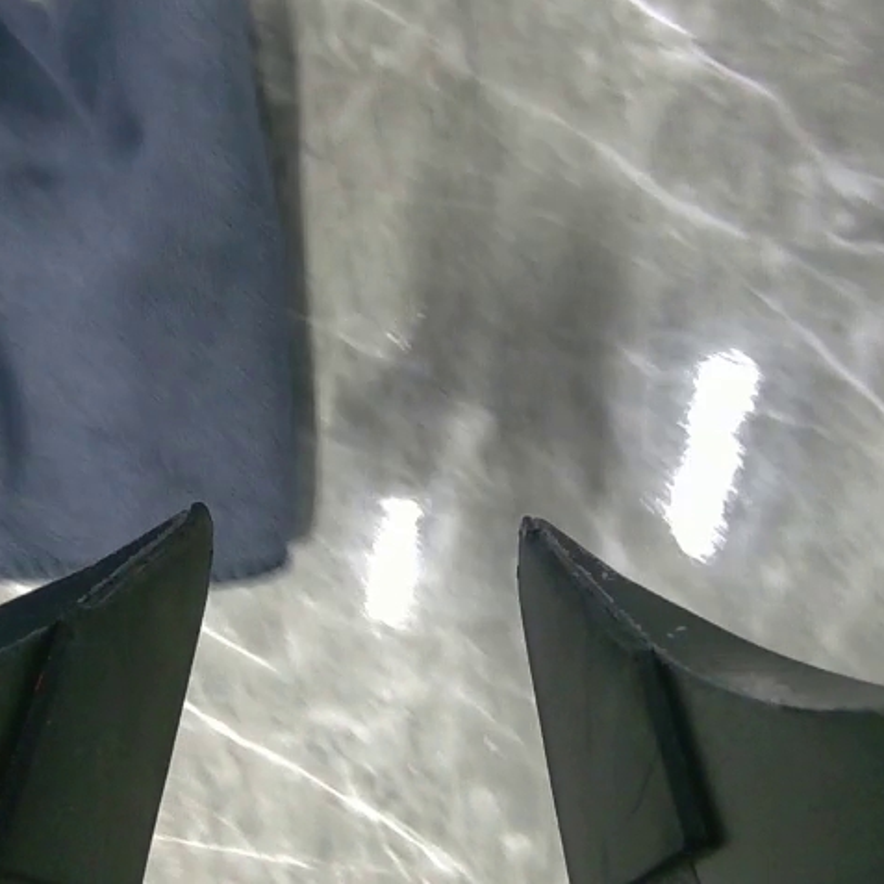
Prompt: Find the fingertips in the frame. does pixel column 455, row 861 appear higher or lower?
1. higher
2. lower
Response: 2

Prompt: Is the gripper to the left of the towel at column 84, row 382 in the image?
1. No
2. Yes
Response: 1

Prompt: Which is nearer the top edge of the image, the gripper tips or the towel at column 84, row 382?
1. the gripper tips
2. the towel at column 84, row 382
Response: 2

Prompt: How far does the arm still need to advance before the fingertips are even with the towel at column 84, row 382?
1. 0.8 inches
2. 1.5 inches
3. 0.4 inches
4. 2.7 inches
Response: 4

